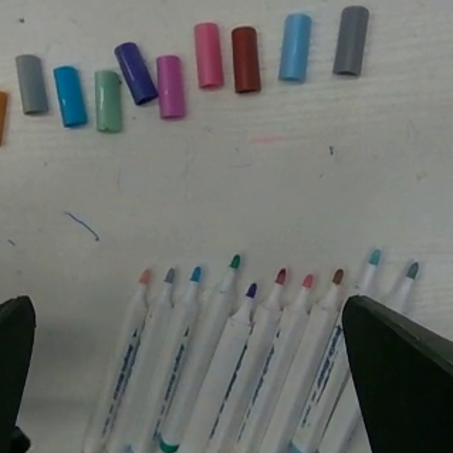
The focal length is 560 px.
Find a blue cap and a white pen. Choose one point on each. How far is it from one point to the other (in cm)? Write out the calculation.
Blue cap: at (297, 31), depth ≈ 26.3 cm
White pen: at (132, 323), depth ≈ 29.9 cm
Offset across the image ≈ 16.5 cm
Depth offset = 29.9 − 26.3 = 3.6 cm
Straight-line distance = √(offset across the image² + depth offset²) = √(16.5² + 3.6²) = 16.9 cm
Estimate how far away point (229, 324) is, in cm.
28.2
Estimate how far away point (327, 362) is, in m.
0.271
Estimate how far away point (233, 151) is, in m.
0.281
